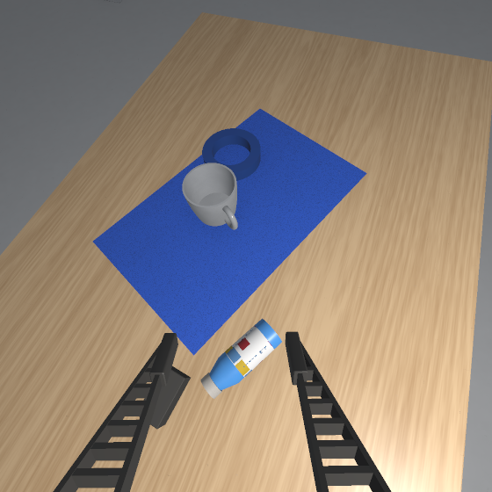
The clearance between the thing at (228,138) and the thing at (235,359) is 0.269 meters.
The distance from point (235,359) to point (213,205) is 0.272 meters.
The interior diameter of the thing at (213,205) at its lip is 0.082 meters.
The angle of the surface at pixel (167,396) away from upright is 89 deg.
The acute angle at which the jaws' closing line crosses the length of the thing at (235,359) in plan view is 40 deg.
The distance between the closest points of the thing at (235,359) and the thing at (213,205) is 0.148 meters.
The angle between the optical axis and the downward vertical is 25 deg.
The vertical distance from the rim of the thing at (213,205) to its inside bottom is 0.069 meters.
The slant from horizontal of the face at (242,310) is 1 deg.
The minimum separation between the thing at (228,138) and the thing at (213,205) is 0.025 meters.
